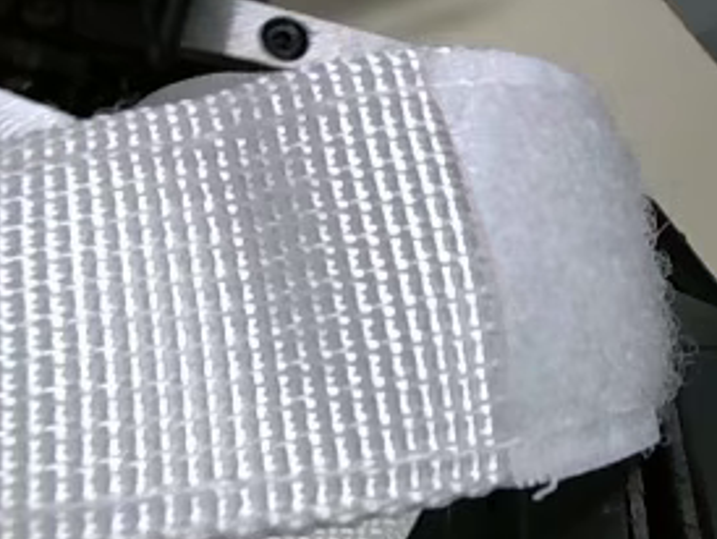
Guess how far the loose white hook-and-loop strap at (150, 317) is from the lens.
6.0cm
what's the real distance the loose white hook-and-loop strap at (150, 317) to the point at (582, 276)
2.6cm
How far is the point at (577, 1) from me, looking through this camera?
21.3cm
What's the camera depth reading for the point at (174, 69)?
12.6cm
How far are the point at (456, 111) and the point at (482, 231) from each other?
0.8cm
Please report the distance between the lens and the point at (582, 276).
6.4cm
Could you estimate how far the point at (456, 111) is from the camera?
6.3cm
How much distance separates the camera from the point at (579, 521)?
6.3cm
